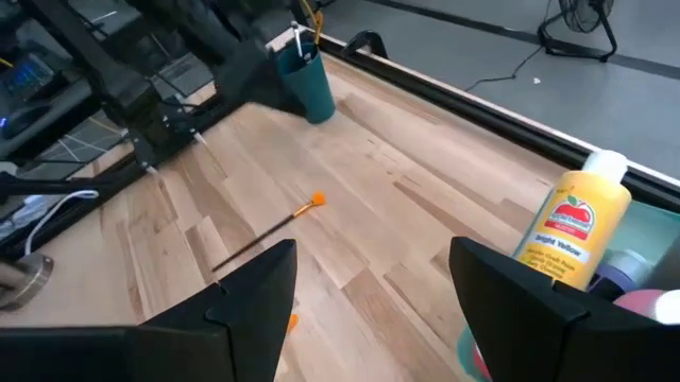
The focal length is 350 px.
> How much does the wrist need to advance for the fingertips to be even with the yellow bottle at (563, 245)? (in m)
Approximately 0.120 m.
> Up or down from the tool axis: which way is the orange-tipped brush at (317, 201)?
In the gripper's frame, pointing straight at the orange-tipped brush at (317, 201) requires the gripper to move down.
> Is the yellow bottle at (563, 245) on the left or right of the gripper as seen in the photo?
The answer is right.
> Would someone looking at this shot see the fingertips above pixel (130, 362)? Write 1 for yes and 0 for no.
1.
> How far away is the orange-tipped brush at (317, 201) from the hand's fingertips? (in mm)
364 mm from the fingertips.
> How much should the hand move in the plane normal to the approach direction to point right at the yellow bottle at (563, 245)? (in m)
Aligning the claw with the yellow bottle at (563, 245) in the end effector's frame takes 0.145 m right and 0.067 m down.
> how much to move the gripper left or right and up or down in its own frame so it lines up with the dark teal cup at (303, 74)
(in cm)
To center the dark teal cup at (303, 74) on the tool axis, the gripper moves 7.4 cm left and 3.8 cm up.
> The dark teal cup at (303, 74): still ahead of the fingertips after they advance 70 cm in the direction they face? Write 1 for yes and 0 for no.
0
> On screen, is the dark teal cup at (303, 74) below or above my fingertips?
The dark teal cup at (303, 74) appears above the fingertips in the photo.
